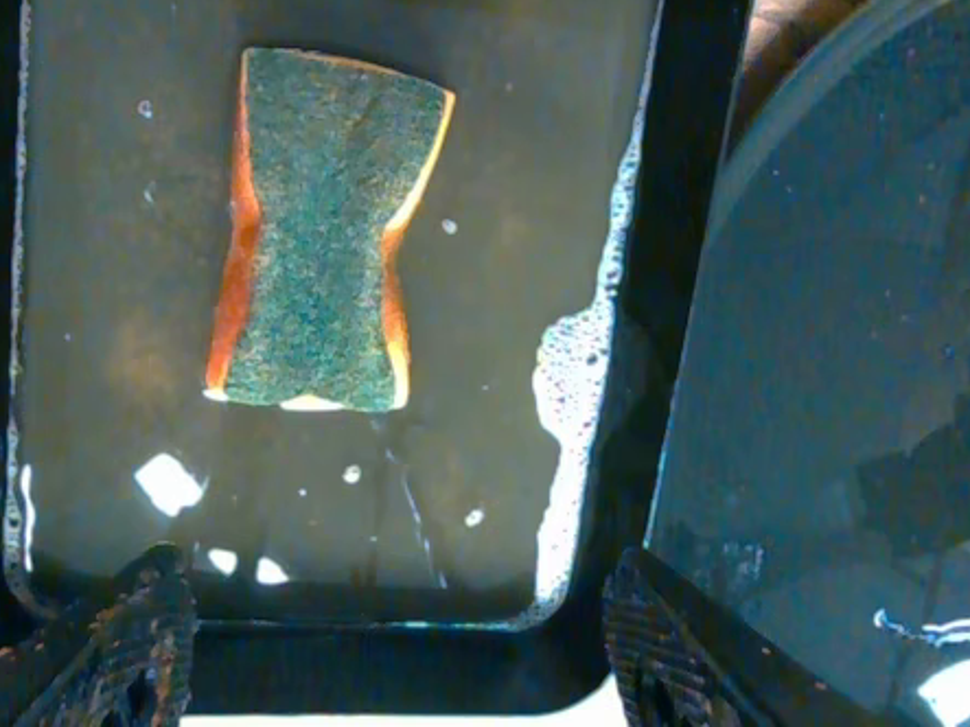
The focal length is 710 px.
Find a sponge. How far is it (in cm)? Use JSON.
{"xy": [342, 121], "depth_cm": 17.9}
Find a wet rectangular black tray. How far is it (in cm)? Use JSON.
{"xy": [270, 668], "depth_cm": 20.6}
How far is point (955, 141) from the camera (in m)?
0.230
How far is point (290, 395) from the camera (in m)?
0.186
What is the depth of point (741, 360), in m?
0.233
